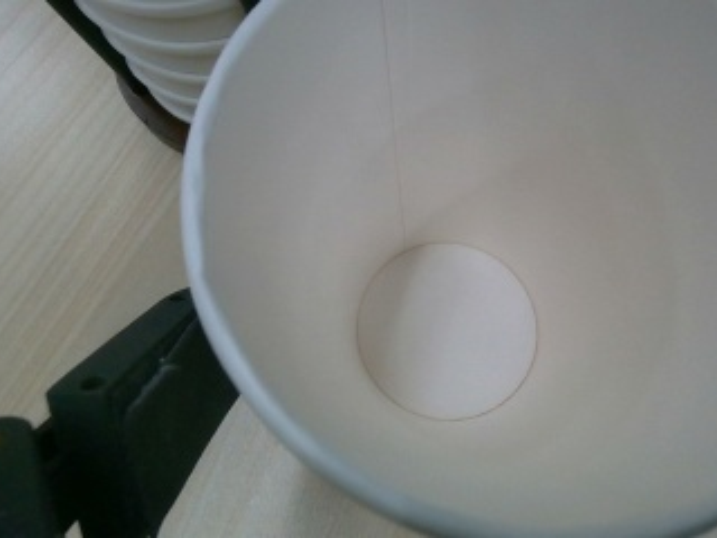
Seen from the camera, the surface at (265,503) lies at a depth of 6.1 inches.
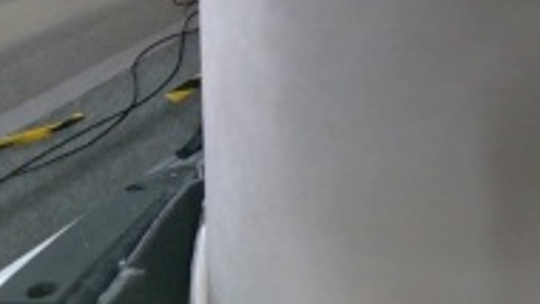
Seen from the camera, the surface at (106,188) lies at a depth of 60.2 inches.
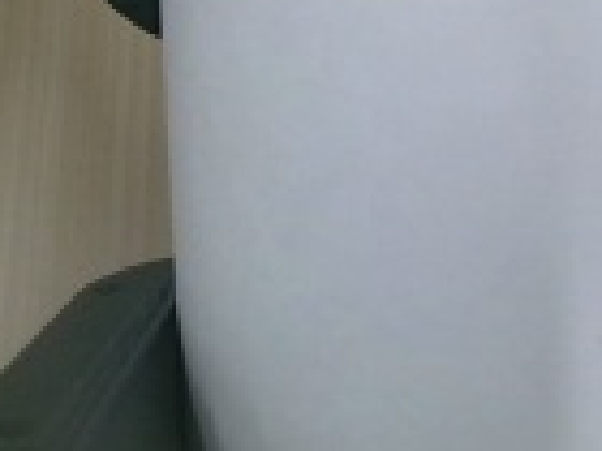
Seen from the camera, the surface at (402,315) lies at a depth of 2.7 inches.
